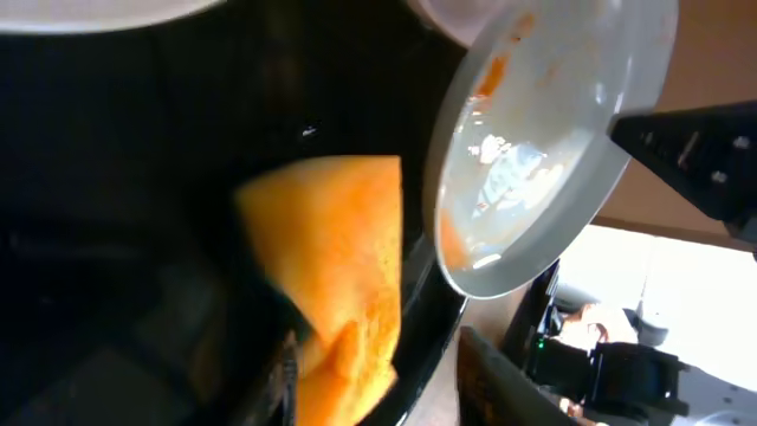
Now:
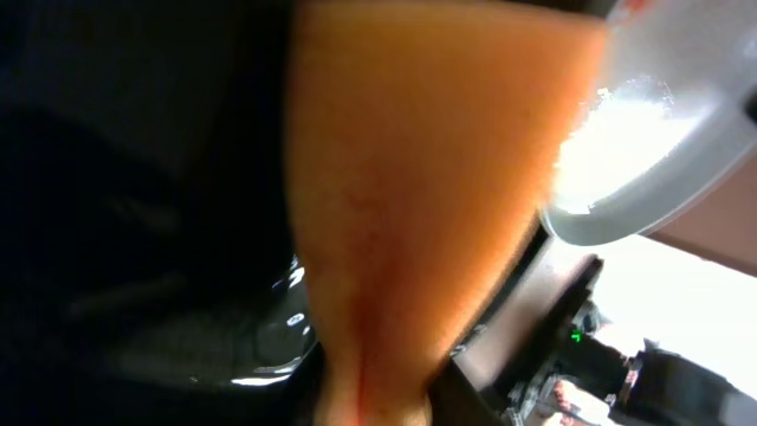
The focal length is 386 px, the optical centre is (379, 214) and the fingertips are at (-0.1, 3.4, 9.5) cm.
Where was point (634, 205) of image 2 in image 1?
[543, 235]
